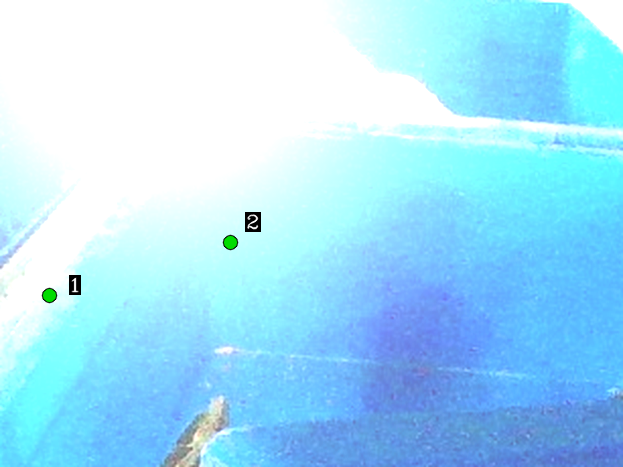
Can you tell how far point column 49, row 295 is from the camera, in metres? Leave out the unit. 0.297
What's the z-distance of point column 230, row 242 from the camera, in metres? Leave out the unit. 0.508
